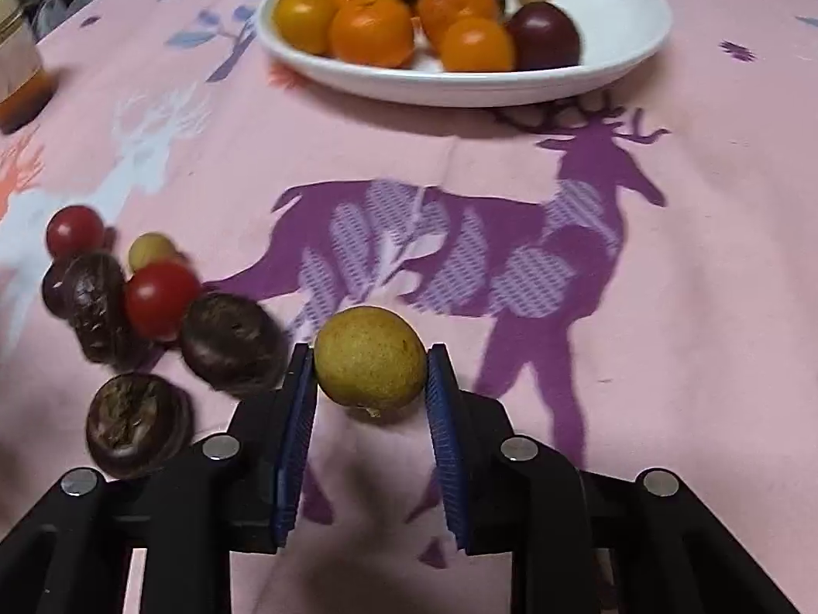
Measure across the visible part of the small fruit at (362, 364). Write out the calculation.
Real size ~ 2.7 cm
Endpoints: (314, 364), (427, 364)
Size in pixels = 427 - 314 = 113 px
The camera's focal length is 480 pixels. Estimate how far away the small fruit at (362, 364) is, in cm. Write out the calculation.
Distance from the camera = focal length * real size / size in pixels = 480 * 2.7 / 113 = 11.5 cm
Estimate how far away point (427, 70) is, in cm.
23.9
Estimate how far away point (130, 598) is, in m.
0.090
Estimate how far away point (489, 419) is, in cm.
9.0
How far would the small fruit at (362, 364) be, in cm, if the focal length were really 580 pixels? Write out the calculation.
Distance from the camera = focal length * real size / size in pixels = 580 * 2.7 / 113 = 13.9 cm
